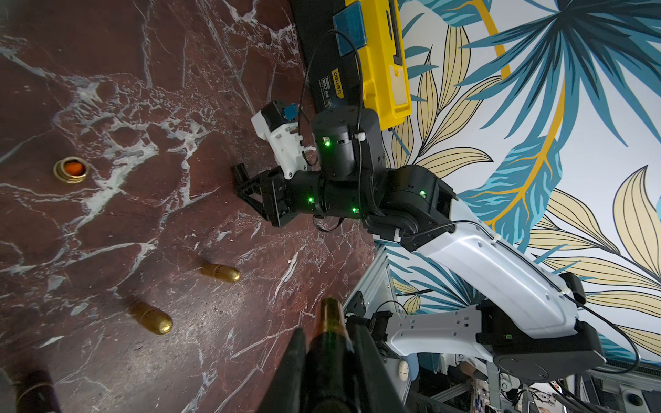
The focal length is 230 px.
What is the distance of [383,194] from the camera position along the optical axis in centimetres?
26.3

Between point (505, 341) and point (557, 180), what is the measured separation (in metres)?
0.404

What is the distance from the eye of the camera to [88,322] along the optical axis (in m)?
0.231

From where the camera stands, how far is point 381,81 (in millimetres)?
441

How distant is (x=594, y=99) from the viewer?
1.447 feet

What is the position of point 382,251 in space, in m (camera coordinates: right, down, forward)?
(0.187, 0.153, 0.818)

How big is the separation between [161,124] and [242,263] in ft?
0.700

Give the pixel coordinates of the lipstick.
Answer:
[331, 316]

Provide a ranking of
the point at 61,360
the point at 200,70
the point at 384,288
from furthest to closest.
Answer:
the point at 384,288 → the point at 200,70 → the point at 61,360

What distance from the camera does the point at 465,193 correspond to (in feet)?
2.038

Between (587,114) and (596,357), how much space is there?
17.41 inches

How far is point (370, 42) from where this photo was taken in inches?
16.78

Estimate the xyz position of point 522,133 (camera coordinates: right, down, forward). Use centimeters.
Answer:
(42.9, -15.2, 51.4)

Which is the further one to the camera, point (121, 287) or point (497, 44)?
point (497, 44)

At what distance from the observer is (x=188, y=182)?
1.026 ft

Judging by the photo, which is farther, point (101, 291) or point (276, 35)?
point (276, 35)

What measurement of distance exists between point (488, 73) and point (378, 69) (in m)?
0.274

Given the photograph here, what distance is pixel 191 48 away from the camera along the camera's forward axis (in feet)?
1.059
